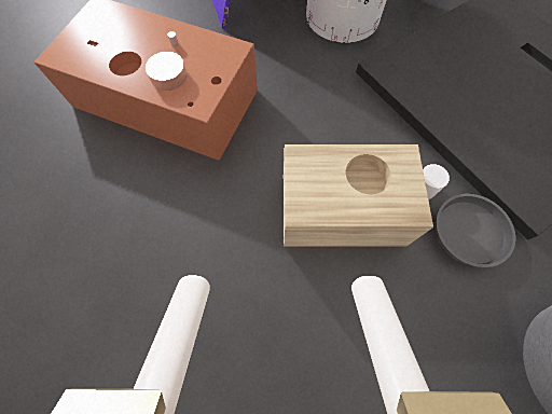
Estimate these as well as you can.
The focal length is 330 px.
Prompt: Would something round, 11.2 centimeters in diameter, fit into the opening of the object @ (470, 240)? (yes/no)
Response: No

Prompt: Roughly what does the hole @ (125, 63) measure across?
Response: Roughly 2.5 centimeters

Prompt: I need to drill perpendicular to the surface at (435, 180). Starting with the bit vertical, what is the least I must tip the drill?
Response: Roughly 1 degree

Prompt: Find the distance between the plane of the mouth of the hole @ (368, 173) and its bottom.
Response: Roughly 1.4 centimeters

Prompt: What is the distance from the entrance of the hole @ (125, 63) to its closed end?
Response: Roughly 1.1 centimeters

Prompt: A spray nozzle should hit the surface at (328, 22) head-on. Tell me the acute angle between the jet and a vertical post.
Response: Roughly 90 degrees

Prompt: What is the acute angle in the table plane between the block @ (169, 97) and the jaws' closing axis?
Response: Roughly 22 degrees

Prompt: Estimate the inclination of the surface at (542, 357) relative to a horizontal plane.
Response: Roughly 81 degrees

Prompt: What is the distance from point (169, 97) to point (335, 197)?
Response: Roughly 13.8 centimeters

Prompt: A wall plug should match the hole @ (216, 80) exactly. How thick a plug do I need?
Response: Roughly 0.8 centimeters

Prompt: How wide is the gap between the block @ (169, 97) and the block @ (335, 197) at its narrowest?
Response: Roughly 5.5 centimeters

